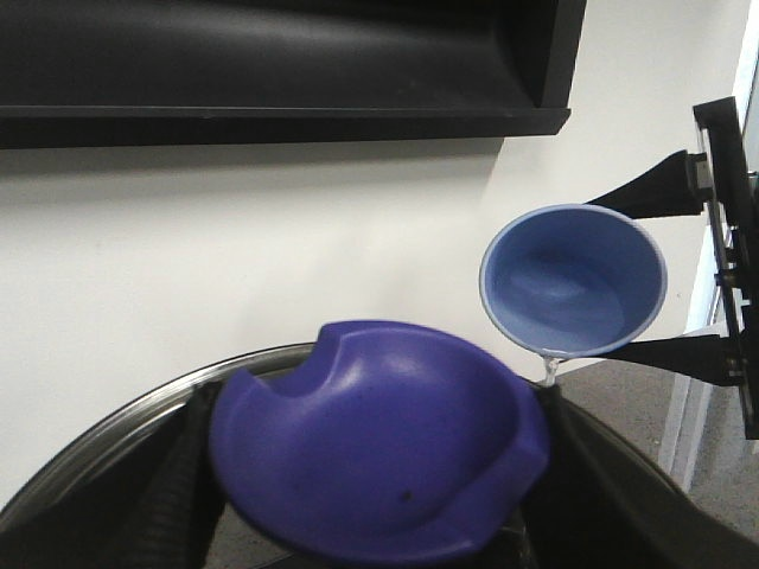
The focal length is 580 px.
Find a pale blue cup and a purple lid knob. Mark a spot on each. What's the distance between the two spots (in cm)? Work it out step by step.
Pale blue cup: at (573, 275), depth ≈ 32.9 cm
Purple lid knob: at (394, 451), depth ≈ 10.5 cm
Difference in the image plane ≈ 10.9 cm
Depth difference = 32.9 - 10.5 = 22.4 cm
Total distance = √(difference in the image plane² + depth difference²) = √(10.9² + 22.4²) = 24.9 cm
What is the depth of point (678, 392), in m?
0.68
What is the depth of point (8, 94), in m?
0.31
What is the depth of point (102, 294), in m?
0.41
